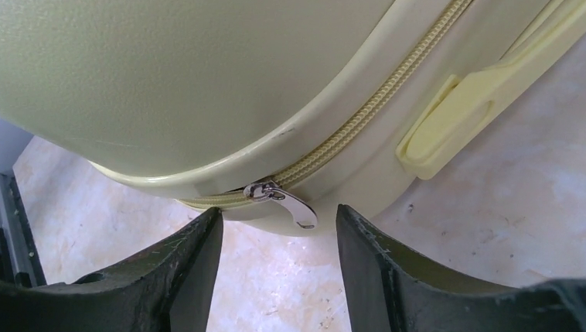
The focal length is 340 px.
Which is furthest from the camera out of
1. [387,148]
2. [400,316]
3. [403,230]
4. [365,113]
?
[403,230]

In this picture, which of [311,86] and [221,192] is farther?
[221,192]

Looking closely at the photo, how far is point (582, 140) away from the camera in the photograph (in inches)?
7.34

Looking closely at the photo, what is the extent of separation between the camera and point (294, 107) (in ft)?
0.34

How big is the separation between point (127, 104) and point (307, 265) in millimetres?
179

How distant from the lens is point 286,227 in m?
0.17

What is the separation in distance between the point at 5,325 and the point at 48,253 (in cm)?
51.8

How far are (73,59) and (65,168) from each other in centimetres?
53.5

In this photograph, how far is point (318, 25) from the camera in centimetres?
9.0

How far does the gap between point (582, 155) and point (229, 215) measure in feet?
0.63

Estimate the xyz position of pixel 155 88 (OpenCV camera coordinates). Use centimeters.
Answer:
(-4.0, -2.3, 9.7)

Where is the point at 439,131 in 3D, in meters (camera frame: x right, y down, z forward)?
(0.061, -0.014, 0.139)

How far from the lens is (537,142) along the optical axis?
0.648 feet

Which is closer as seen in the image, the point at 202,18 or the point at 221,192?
the point at 202,18

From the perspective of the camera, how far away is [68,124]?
10.8 cm

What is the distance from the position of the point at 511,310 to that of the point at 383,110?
8.5cm

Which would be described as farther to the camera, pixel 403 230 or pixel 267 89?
pixel 403 230

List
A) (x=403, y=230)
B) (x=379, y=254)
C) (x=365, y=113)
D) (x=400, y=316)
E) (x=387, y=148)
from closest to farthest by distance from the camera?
1. (x=400, y=316)
2. (x=379, y=254)
3. (x=365, y=113)
4. (x=387, y=148)
5. (x=403, y=230)

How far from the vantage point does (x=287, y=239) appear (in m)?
0.26

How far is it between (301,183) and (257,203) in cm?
2.0

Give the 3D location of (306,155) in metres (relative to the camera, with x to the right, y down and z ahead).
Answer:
(0.005, -0.004, 0.118)

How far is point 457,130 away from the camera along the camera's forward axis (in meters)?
0.14

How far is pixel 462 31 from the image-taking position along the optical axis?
0.384 ft
